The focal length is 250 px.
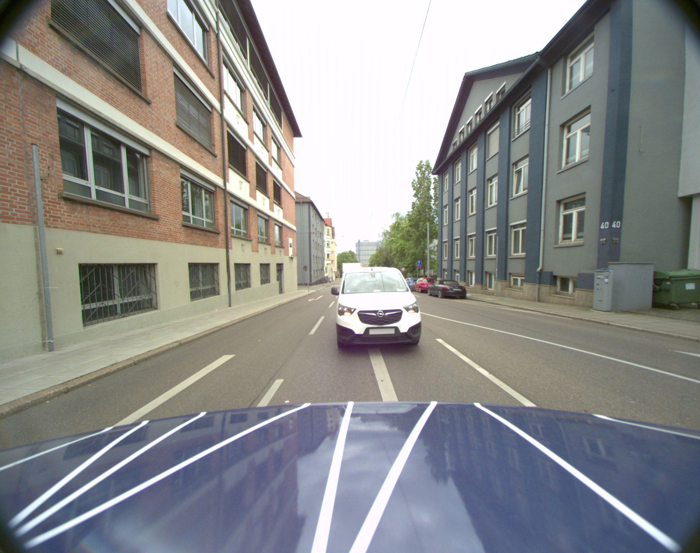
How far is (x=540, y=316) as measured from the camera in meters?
10.4

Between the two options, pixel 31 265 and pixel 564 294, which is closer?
pixel 31 265

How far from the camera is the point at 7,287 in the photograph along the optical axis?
4.63 metres

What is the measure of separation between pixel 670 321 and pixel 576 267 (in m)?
3.93

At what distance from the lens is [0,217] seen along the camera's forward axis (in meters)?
4.56

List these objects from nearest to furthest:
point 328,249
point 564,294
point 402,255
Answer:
1. point 564,294
2. point 402,255
3. point 328,249

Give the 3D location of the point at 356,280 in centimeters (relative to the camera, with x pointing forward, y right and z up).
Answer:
(624, 13, -4)

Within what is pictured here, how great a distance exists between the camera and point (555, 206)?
12628 mm

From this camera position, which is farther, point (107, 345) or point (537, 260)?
point (537, 260)

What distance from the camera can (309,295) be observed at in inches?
955

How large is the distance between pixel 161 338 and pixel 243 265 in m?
8.57

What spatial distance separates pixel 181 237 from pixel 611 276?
1652 cm

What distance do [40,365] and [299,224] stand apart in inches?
1443

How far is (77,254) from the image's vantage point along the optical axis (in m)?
5.81

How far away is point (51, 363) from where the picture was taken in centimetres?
491

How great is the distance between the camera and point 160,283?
27.3 ft

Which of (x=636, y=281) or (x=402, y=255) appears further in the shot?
(x=402, y=255)

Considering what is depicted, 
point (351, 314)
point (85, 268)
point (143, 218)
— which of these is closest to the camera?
point (351, 314)

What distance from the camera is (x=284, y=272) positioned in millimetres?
23663

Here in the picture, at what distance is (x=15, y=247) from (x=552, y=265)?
18.8 meters

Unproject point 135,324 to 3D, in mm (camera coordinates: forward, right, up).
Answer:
(7310, -6412, -1350)

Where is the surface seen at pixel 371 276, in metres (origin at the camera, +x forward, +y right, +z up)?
(6.28, 0.52, 0.08)

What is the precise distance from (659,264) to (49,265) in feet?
64.1
